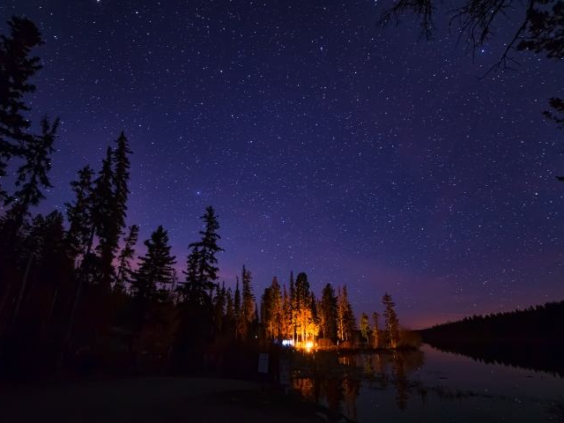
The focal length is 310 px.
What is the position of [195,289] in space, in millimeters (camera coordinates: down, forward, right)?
(7489, 30313, -8290)

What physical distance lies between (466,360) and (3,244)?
6583cm

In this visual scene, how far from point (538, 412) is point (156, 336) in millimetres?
42884

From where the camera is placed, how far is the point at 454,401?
2244 centimetres

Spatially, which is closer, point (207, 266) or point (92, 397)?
point (92, 397)

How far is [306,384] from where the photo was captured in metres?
27.0

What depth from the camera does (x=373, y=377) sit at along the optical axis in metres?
31.2

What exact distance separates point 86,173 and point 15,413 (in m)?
23.2

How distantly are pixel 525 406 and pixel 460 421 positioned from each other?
7.35m

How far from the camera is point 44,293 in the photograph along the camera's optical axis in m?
38.3

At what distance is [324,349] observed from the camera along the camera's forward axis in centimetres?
6664

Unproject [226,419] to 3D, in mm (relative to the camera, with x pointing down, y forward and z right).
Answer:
(6627, 9992, -1762)

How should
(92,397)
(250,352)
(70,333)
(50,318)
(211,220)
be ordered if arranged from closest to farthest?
1. (92,397)
2. (70,333)
3. (250,352)
4. (211,220)
5. (50,318)

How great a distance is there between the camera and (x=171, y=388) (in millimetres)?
16177

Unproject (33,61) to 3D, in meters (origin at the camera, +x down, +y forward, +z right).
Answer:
(-8.70, 18.59, -14.36)

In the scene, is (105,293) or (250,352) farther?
(105,293)

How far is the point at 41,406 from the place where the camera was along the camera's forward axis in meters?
11.1

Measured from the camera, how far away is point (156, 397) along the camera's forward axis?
13293mm

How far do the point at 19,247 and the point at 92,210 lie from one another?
20607 millimetres

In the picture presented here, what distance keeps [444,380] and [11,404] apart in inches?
1404

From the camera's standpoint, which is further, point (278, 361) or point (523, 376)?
point (523, 376)

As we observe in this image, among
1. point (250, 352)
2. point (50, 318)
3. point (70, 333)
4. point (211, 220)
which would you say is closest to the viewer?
point (70, 333)

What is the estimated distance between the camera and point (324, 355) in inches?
2059
